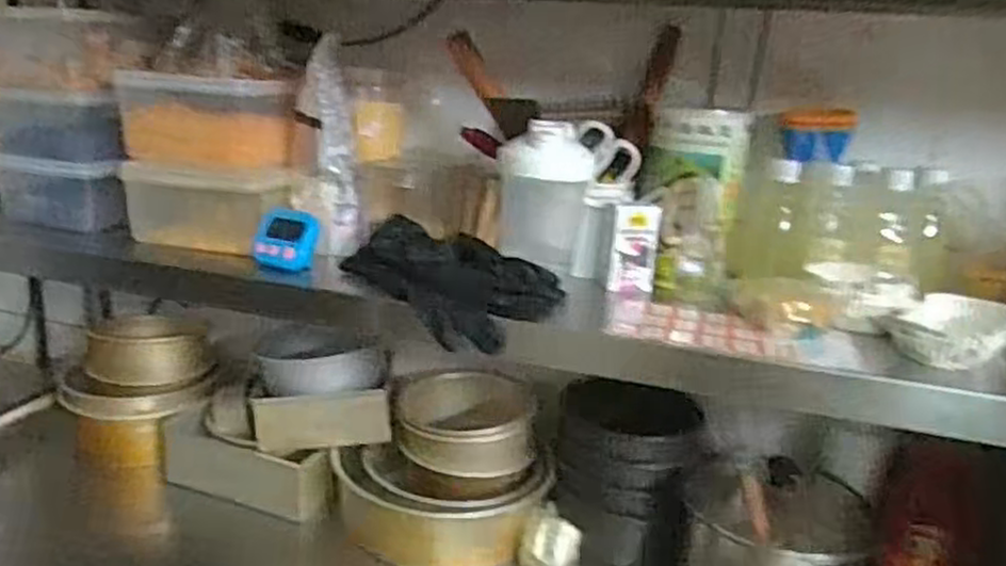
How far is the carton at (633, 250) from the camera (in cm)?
80.7
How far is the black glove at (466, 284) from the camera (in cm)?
78.2
